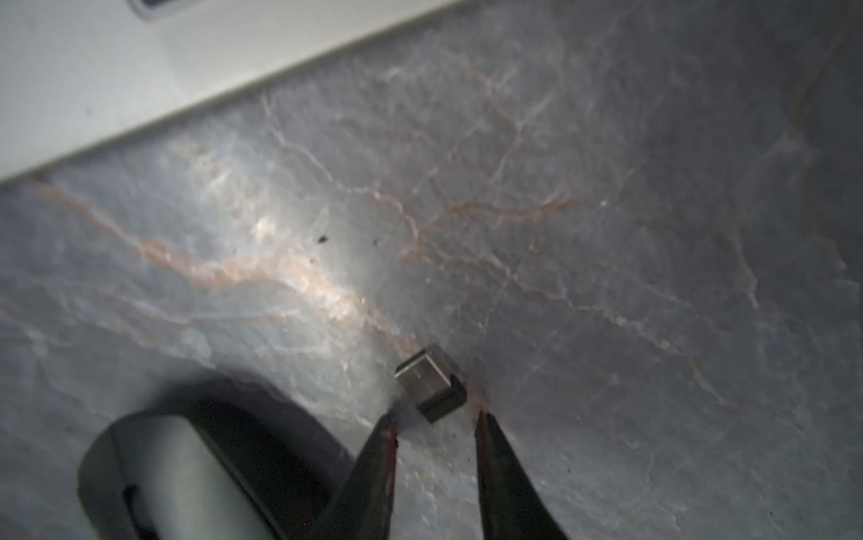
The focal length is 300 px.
**Question:** How far is the wireless mouse receiver @ (431, 383) from the end of the gripper fingers?
**Answer:** Approximately 0.018 meters

**Question:** Would you say the flat black mouse @ (154, 477) is left or right of the gripper?
**Answer:** Left

